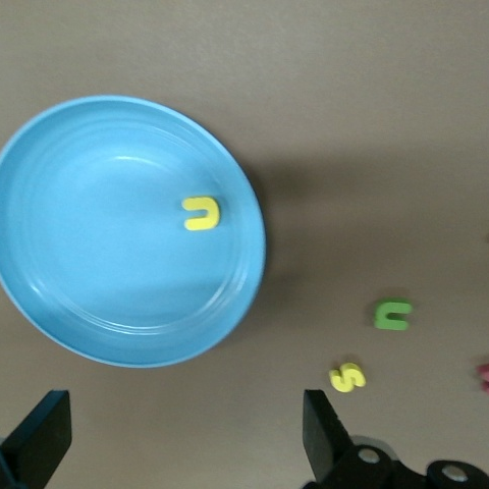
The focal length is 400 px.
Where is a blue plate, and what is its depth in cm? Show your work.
Position in the image: (68, 204)
Opposite edges: (2, 149), (246, 312)
Size in the image = sqrt((246 - 2)^2 + (312 - 149)^2) = 293 px
Real size: about 19.5 cm
Depth = focal length * real size / size in the image = 400 * 19.5 / 293 = 26.6 cm
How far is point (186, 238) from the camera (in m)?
0.287
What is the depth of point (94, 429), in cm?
36.4
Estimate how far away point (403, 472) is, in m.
0.103
